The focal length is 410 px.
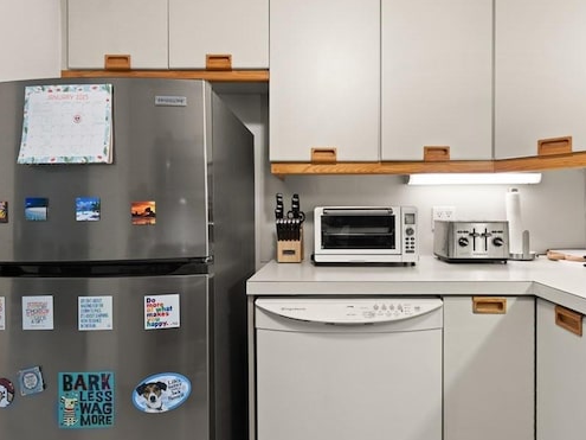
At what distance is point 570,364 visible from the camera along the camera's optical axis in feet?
3.92

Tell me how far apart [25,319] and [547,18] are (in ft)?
6.92

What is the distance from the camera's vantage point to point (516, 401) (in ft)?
4.60

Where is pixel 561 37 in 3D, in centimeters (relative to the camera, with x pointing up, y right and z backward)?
(72, 106, -153)

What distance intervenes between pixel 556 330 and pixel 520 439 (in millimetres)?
437

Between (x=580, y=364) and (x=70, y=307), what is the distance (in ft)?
4.78

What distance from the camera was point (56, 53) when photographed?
71.5 inches

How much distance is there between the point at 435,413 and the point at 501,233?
83 centimetres

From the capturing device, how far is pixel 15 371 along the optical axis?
1232 mm

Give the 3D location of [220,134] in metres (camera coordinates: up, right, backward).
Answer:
(0.28, -0.24, -1.36)

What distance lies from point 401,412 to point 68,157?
1326 mm

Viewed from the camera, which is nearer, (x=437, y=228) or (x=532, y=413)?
(x=532, y=413)

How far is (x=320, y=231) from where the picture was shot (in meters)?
1.85

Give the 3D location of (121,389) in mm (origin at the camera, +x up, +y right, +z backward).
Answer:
(-480, -485, -1214)

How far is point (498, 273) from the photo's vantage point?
1544 mm

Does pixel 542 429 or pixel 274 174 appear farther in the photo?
pixel 274 174

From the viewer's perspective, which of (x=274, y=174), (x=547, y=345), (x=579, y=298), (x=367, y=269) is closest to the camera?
(x=579, y=298)

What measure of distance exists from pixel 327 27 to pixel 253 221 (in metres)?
0.97

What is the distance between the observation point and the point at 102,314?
1.20 metres

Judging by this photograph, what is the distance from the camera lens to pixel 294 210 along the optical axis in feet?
6.64

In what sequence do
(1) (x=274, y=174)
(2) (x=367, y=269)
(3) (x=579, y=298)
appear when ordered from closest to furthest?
1. (3) (x=579, y=298)
2. (2) (x=367, y=269)
3. (1) (x=274, y=174)

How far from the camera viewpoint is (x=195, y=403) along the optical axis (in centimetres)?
124

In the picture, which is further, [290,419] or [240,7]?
[240,7]
